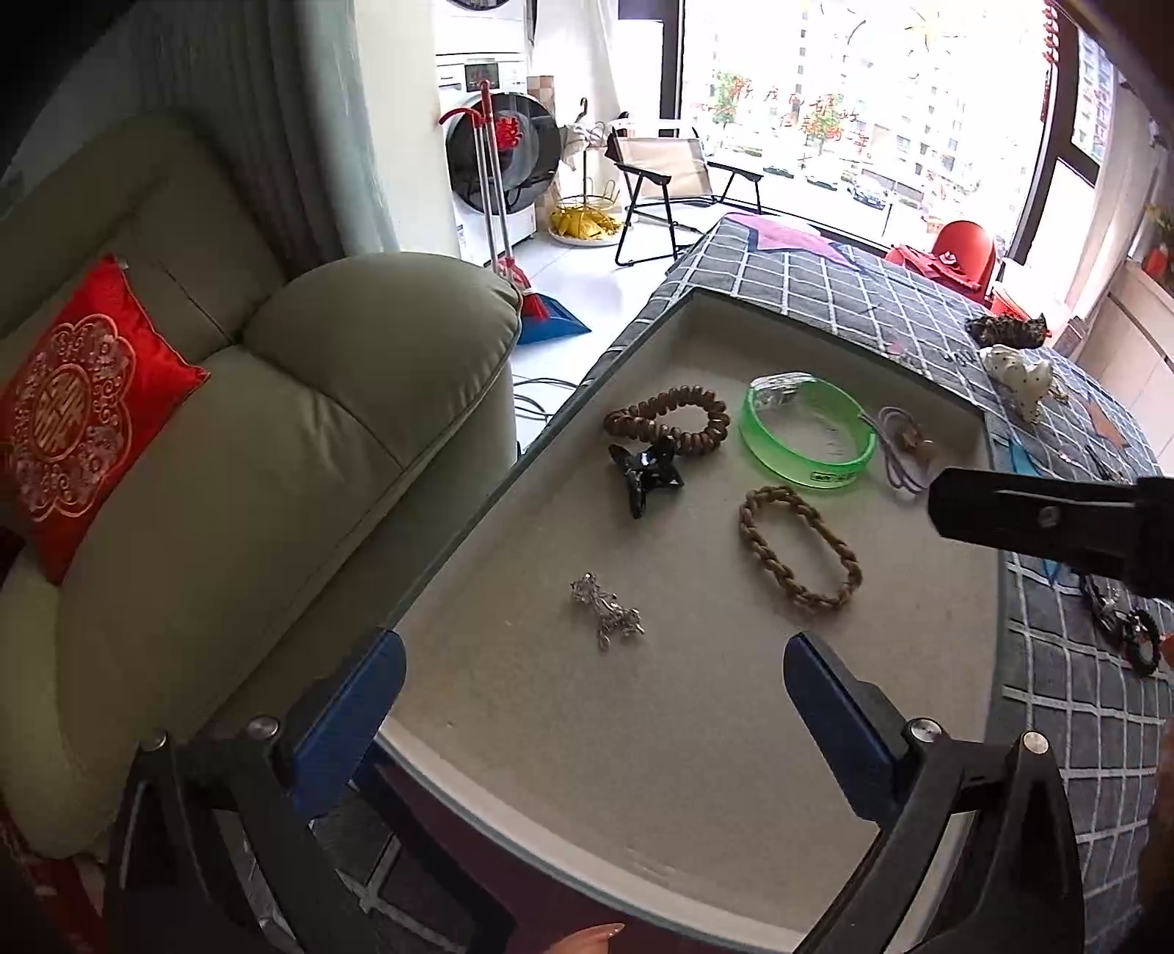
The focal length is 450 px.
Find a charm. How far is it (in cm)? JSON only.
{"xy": [621, 621], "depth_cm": 16.6}
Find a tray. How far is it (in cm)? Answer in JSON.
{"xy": [658, 770], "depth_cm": 13.4}
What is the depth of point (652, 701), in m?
0.149
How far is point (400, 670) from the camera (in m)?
0.101
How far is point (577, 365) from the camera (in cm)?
119.8
